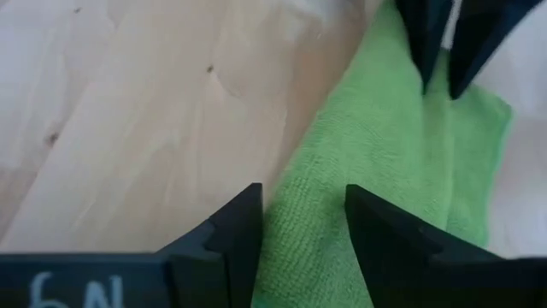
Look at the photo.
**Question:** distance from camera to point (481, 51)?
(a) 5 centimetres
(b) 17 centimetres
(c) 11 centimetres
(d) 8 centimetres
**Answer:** (b)

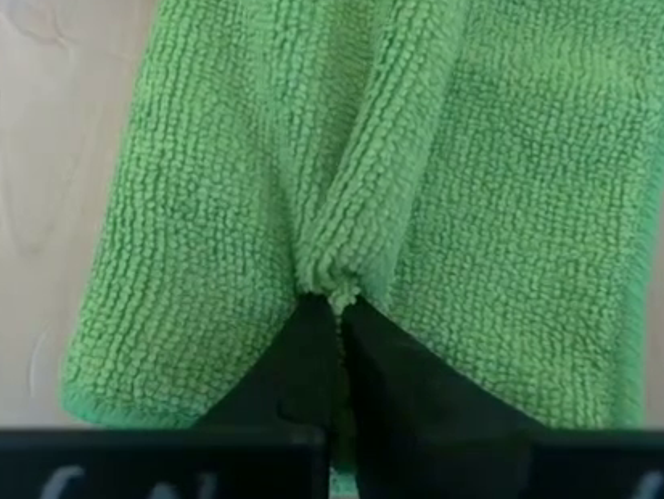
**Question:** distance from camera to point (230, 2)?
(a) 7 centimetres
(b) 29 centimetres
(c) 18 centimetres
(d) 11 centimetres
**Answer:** (d)

